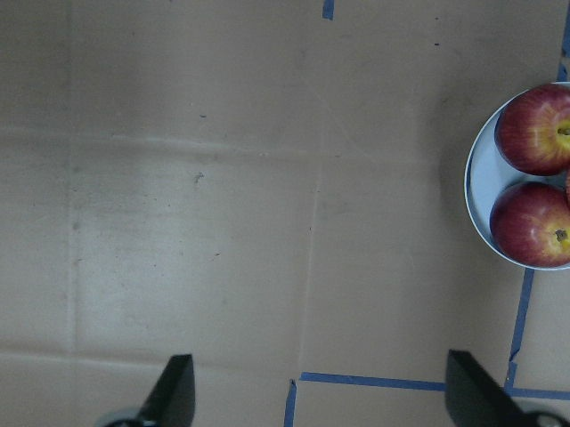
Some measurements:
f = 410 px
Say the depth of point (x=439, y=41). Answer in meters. about 0.396 m
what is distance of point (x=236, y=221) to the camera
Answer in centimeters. about 42.1 cm
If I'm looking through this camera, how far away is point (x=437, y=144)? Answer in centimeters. about 40.9 cm
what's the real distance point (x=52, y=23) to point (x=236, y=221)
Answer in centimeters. about 26.0 cm
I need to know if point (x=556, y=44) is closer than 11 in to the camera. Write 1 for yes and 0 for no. 0
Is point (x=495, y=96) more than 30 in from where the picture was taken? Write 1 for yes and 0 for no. 0
